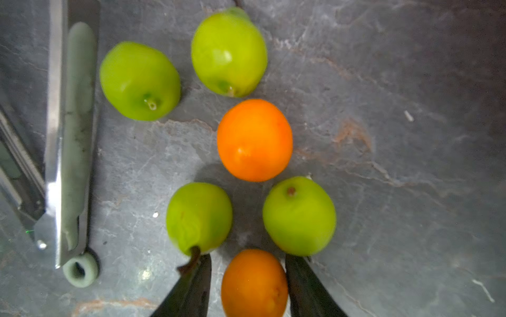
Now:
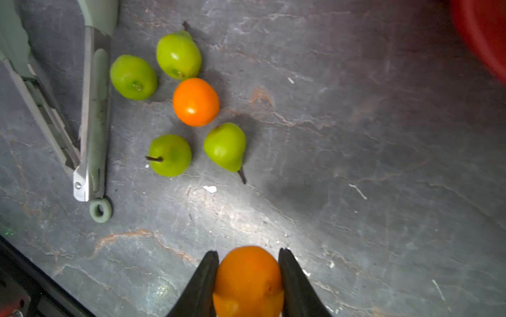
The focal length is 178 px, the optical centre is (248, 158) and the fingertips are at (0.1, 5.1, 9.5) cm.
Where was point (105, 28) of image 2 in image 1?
out of view
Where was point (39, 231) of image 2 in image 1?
out of view
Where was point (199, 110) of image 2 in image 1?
[262, 158]
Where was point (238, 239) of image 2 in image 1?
out of view
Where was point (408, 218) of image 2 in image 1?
out of view
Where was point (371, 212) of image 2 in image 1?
out of view
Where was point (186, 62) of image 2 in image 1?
[246, 70]
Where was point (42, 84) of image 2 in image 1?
out of view
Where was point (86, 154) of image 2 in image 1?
[57, 199]
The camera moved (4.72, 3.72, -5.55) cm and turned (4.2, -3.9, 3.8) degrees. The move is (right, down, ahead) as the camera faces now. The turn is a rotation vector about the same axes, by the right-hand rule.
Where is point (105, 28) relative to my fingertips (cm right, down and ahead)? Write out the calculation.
Match in image 1: out of view, so can't triangulate
Estimated depth ~ 14.7 cm
Right of the camera ~ -11.9 cm
Down from the camera ~ -10.0 cm
Offset = (right, down, depth) - fingertips = (-11.9, -10.0, 14.7) - (0.1, 5.1, 9.5) = (-12.0, -15.1, 5.2) cm
Between the fingers? no
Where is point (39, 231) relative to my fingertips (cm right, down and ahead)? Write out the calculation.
Match in image 1: out of view, so can't triangulate
Estimated depth ~ 20.1 cm
Right of the camera ~ -23.7 cm
Down from the camera ~ 7.8 cm
Offset = (right, down, depth) - fingertips = (-23.7, 7.8, 20.1) - (0.1, 5.1, 9.5) = (-23.8, 2.7, 10.6) cm
Between the fingers? no
